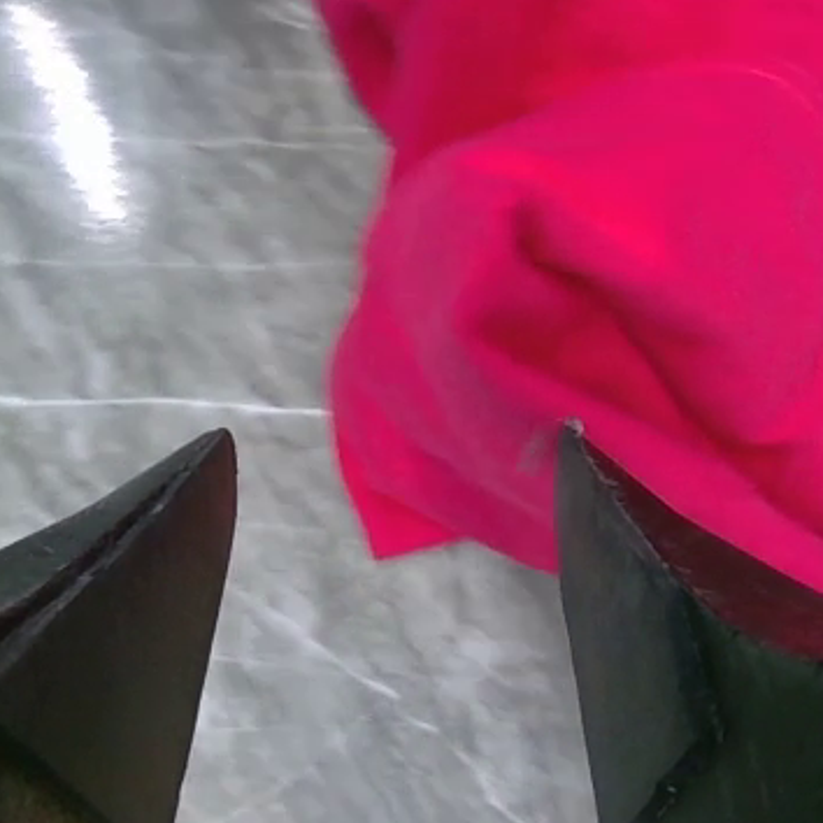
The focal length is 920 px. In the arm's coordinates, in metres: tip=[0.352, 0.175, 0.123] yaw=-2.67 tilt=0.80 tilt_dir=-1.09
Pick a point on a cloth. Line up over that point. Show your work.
Cloth: at (675, 43)
Going straight down, the gripper lands at: (400, 419)
Error right in the image: about 0.053 m
Error up in the image: about 0.074 m
Image right, in the arm's axes = (cos(yaw), sin(yaw)) = (cos(-2.67), sin(-2.67)) = (-0.891, -0.454)
Image up, in the arm's axes = (-sin(yaw), cos(yaw)) = (0.454, -0.891)
Move = error right * image right + error up * image up = 0.053 * (-0.891, -0.454) + 0.074 * (0.454, -0.891) = (-0.014, -0.090) m
Target = tip + move = (0.352, 0.175) + (-0.014, -0.090) = (0.338, 0.085) m
Distance to move = sqrt((-0.014)^2 + (-0.090)^2) = 0.091 m
Lined up to begin with (within 0.02 m)? 0.091 >= 0.02, so no
